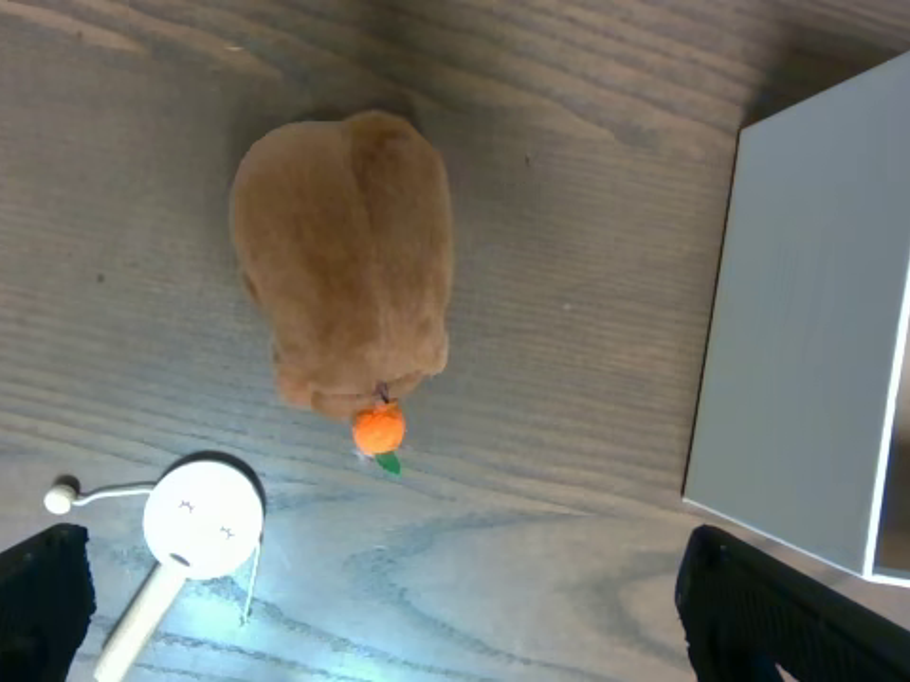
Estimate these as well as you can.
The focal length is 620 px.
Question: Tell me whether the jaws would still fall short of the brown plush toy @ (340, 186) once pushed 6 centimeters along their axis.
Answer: yep

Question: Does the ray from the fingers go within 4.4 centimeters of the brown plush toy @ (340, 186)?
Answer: yep

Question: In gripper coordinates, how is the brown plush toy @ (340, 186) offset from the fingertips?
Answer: 1.1 centimeters left, 3.0 centimeters up and 12.9 centimeters forward

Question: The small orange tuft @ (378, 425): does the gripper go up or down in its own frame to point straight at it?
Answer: down

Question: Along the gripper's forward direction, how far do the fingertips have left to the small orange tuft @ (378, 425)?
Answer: 12.6 centimeters

